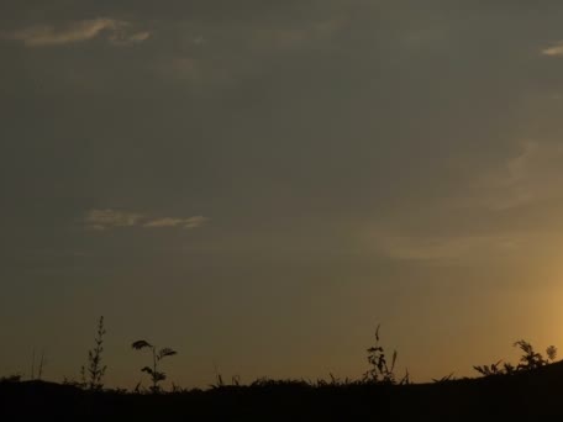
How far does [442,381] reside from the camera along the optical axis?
1019 cm

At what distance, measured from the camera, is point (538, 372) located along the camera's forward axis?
10.00 meters

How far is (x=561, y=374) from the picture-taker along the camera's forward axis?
984 cm

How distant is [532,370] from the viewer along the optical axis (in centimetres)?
1009

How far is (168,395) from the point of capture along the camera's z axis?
33.5 ft

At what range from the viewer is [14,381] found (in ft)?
33.5
